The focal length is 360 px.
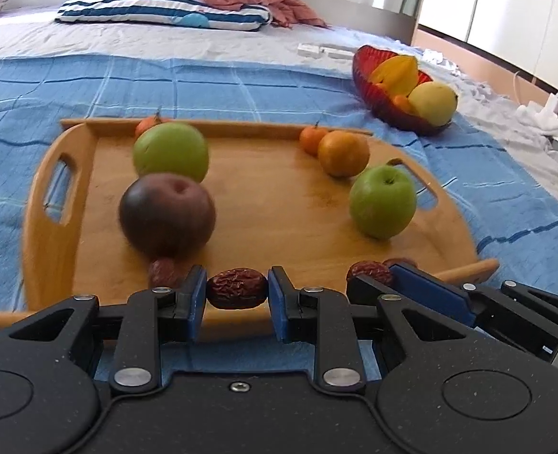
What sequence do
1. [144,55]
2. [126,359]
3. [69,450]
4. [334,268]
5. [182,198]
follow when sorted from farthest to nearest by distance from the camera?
[144,55]
[334,268]
[182,198]
[126,359]
[69,450]

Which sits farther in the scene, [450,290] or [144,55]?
[144,55]

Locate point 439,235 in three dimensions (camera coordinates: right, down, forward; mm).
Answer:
(151, 11, 312)

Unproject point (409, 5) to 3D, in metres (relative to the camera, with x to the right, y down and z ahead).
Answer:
(0.752, -1.169, 1.582)

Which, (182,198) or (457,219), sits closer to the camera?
(182,198)

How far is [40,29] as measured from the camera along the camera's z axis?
747 millimetres

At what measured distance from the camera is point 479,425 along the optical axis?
0.156 ft

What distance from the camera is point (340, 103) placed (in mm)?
567

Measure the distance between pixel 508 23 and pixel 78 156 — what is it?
1514mm

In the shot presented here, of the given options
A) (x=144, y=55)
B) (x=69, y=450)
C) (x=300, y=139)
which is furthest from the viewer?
(x=144, y=55)

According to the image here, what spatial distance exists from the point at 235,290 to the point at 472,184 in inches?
17.14

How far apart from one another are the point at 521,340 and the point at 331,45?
108.3 cm

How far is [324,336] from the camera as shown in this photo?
0.080m

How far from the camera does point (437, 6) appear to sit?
136.7cm

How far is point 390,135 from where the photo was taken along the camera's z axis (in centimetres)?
50.6

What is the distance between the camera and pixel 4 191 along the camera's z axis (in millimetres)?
236

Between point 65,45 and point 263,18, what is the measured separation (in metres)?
0.628

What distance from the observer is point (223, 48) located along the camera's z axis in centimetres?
77.5

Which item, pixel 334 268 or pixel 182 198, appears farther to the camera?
pixel 334 268

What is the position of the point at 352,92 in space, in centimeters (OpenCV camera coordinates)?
(14.3, -24.9, 63.3)

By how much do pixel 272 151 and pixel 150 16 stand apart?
83.9cm

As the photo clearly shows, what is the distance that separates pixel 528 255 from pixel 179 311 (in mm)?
400

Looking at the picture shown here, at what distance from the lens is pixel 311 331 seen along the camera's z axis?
3.92 inches
